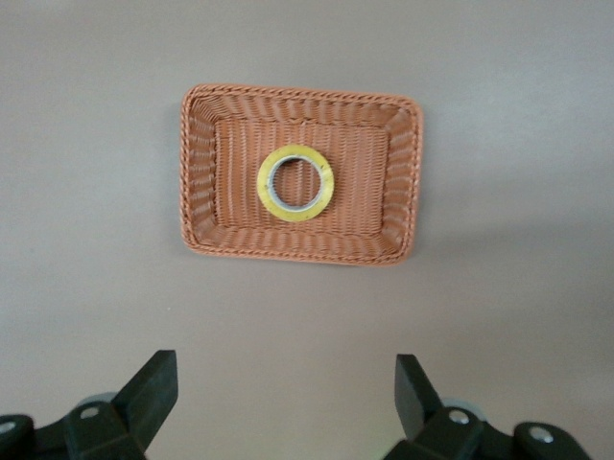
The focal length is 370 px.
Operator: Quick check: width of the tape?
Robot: That'd be about 111 mm.
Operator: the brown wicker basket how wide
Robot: About 344 mm.
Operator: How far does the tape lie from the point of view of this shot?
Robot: Its depth is about 543 mm.
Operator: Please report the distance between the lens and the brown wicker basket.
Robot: Around 583 mm.
